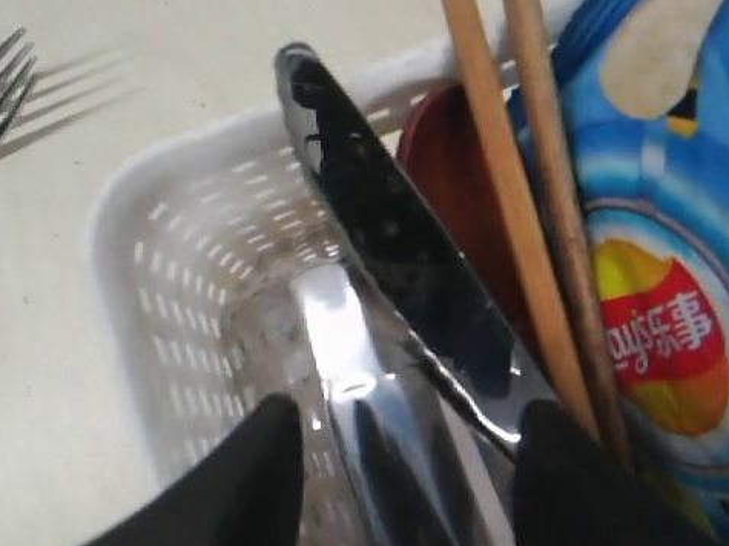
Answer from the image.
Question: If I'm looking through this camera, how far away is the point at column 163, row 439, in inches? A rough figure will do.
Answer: 5

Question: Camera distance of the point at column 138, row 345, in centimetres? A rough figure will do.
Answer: 14

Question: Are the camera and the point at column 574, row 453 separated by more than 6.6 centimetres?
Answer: yes

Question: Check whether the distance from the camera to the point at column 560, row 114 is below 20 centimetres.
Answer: yes

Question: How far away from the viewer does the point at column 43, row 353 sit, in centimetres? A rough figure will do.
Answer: 22

